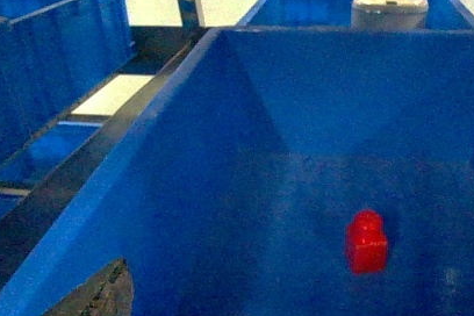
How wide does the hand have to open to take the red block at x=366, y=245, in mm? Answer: 38 mm.
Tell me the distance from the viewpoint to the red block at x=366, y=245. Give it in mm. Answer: 429 mm.
